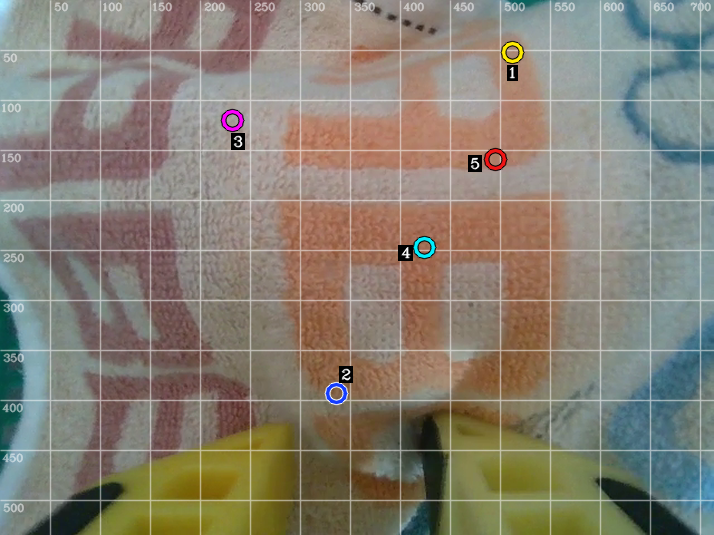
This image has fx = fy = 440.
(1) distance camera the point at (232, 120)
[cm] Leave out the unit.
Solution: 7.6
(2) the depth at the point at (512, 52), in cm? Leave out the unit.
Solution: 8.4
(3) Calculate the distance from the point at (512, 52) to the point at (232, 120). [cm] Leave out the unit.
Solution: 5.4
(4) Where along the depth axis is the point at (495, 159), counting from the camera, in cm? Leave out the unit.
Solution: 7.6
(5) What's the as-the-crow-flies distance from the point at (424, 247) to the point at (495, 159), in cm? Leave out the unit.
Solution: 2.0
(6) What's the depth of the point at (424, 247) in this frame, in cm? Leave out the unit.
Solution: 7.3
